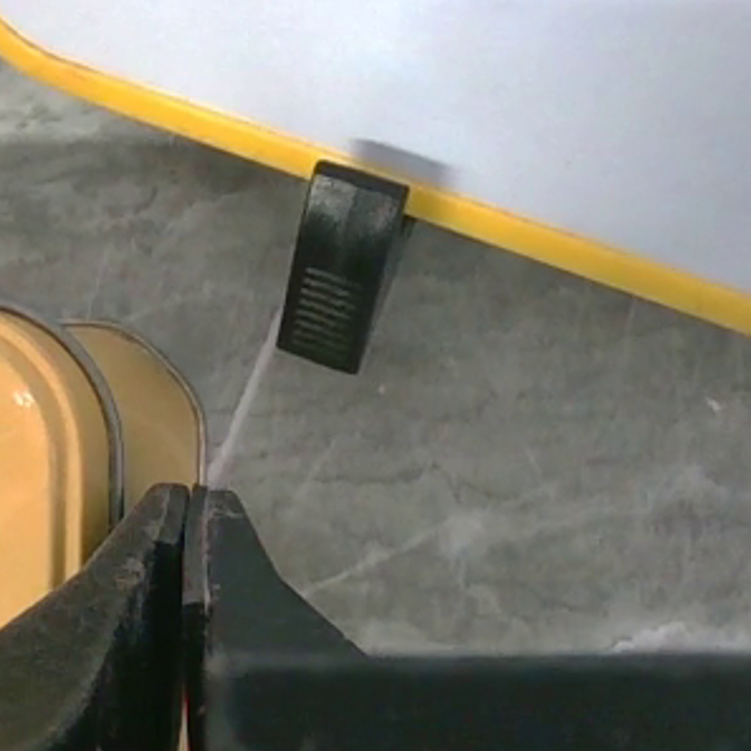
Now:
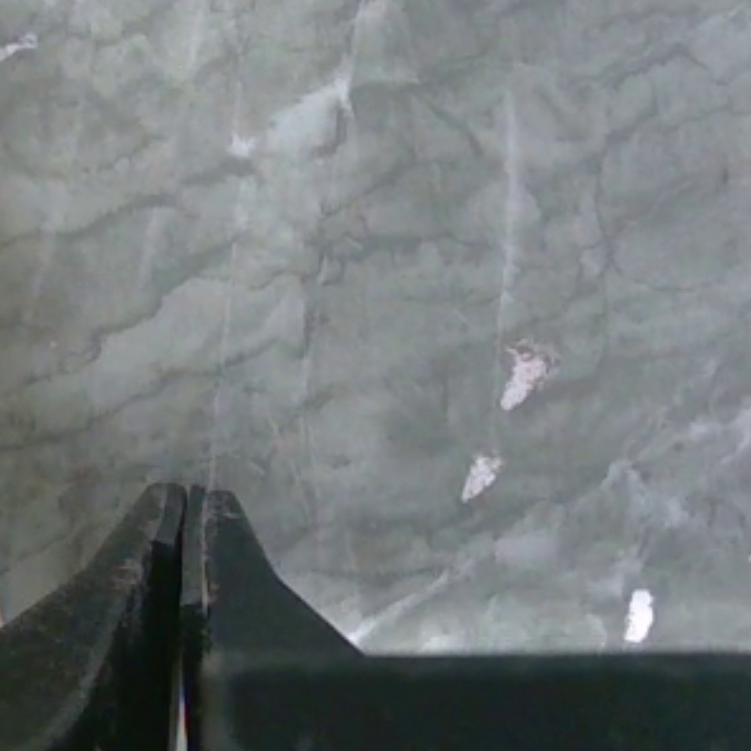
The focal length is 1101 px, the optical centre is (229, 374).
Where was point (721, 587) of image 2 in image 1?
out of view
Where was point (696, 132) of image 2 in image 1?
out of view
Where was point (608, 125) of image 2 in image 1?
out of view
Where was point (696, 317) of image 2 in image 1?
out of view
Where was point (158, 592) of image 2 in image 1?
on the gripper
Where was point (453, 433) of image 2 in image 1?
out of view
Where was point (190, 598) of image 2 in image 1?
on the gripper
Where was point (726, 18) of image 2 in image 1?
out of view
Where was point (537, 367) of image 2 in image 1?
out of view
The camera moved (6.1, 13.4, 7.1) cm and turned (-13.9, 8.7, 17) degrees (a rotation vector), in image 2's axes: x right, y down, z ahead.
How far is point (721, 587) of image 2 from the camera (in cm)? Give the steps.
Same point in image 1: out of view, so can't triangulate
Estimated depth ≈ 15.5 cm
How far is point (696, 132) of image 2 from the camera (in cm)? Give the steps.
Same point in image 1: out of view, so can't triangulate
Estimated depth ≈ 13.9 cm
